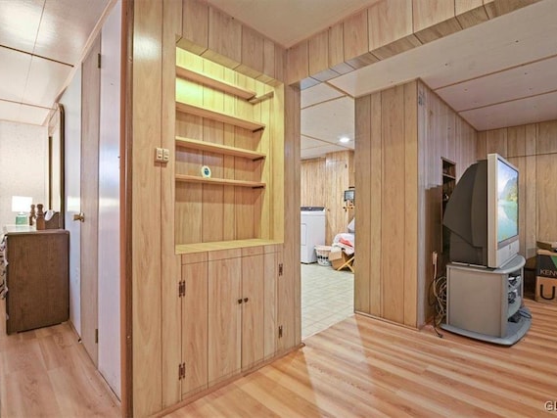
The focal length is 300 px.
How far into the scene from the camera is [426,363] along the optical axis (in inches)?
94.8

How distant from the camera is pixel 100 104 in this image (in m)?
2.07

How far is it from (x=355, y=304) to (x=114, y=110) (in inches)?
122

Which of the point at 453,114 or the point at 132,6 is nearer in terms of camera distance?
the point at 132,6

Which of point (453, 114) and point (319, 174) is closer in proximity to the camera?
point (453, 114)

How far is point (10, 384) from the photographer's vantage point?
1.95 metres

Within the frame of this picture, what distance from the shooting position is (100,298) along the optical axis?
2058mm

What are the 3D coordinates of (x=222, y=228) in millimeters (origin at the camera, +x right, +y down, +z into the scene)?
(-456, 158, 2450)

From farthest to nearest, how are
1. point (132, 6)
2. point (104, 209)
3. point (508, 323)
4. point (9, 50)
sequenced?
point (508, 323) > point (9, 50) > point (104, 209) > point (132, 6)

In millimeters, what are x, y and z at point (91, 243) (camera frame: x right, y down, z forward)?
(-1413, 258, 2236)

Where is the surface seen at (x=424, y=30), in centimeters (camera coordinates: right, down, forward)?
(84, -103, 180)

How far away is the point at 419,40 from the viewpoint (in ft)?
6.25

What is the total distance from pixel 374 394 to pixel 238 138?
6.97 ft

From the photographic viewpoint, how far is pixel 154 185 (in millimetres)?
1698

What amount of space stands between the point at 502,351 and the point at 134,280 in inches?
116

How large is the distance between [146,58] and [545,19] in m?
2.65

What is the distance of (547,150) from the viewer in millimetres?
4516

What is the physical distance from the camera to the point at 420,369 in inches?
90.9

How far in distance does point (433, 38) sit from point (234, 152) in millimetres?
1517

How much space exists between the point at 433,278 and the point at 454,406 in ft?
5.56

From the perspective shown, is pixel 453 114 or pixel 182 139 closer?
pixel 182 139

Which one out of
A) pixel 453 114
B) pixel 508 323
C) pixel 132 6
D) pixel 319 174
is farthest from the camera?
pixel 319 174

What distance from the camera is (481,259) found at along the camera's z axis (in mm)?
2987
